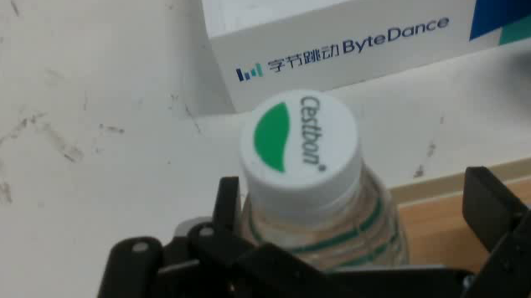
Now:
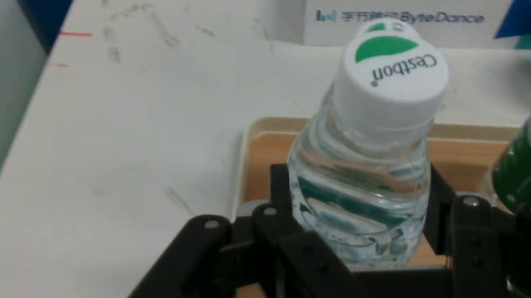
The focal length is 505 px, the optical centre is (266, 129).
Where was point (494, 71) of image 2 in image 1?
[484, 81]
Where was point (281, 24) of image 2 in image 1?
[204, 94]
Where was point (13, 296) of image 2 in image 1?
out of view
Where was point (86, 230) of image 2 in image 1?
out of view
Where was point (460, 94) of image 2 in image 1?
[449, 124]
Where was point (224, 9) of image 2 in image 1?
[131, 94]
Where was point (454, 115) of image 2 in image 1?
[450, 155]
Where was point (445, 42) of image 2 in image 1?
[410, 61]
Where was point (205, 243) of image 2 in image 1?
on the gripper
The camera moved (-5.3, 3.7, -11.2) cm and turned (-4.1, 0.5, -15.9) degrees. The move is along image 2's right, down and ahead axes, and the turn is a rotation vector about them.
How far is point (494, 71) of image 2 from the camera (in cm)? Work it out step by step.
Same point in image 1: (484, 81)
Lens distortion: small
Without the rotation = (484, 81) rotated by (4.1, -0.5, 15.9) degrees = (490, 106)
Shift in y = 106 - 71 = 35 px
Pixels from centre = 106 - 129 = -23 px
Depth = (focal length · move down - pixels from centre · move ahead) / shift = (505 · 3.7 - (-23) · (-11.2)) / 35 = (1868.5 - 257.6) / 35 = 1610.9 / 35 = 46.0 cm
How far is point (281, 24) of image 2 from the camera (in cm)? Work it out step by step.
Same point in image 1: (204, 94)
Lens distortion: small
Without the rotation = (204, 94) rotated by (4.1, -0.5, 15.9) degrees = (216, 41)
Shift in x = 216 - 281 = -65 px
Pixels from centre = 216 - 266 = -50 px
Depth = (focal length · move right - pixels from centre · move ahead) / shift = (505 · (-5.3) - (-50) · (-11.2)) / (-65) = (-2676.5 - 560) / (-65) = -3236.5 / (-65) = 49.8 cm
